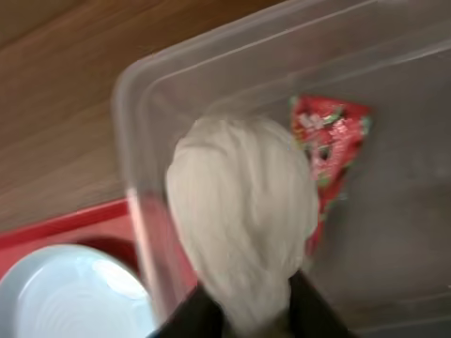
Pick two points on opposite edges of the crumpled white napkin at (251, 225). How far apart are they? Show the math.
Physical size ≈ 4.0 cm
Endpoints: (176, 225), (316, 225)
Apparent size = 316 - 176 = 140 px
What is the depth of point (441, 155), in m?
0.209
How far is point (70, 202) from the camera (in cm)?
27.8
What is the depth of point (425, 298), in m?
0.209
